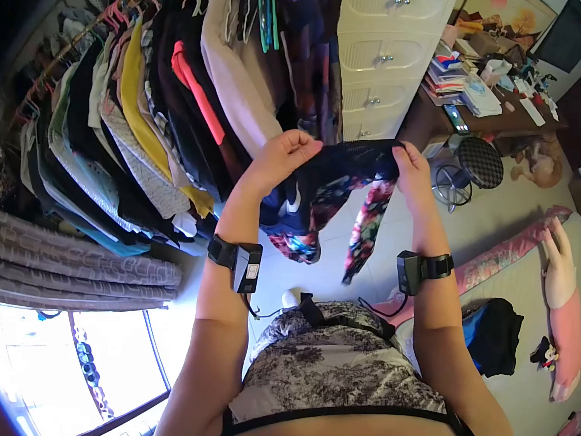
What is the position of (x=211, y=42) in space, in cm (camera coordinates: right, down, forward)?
(-15.9, -31.8, 33.2)

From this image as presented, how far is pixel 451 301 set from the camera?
11.74 inches

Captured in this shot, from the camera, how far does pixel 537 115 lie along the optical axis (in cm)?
69.3

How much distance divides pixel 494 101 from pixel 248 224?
1235 mm

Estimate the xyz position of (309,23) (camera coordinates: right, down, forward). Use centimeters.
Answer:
(2.0, -43.1, 39.6)

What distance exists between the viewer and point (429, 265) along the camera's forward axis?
1.051ft

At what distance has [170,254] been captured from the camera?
1385mm

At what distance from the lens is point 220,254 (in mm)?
320

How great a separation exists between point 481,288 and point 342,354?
2.801 feet

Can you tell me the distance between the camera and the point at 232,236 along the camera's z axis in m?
0.331

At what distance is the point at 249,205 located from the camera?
335mm

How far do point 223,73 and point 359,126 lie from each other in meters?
0.878

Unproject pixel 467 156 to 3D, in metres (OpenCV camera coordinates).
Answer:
(0.916, -0.342, 0.971)

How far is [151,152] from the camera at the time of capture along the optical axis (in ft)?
1.640

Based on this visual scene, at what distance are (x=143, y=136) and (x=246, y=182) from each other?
33.9 cm

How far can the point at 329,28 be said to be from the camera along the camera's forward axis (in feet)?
1.425

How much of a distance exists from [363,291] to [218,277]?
1.329 metres

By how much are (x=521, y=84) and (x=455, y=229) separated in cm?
112.1
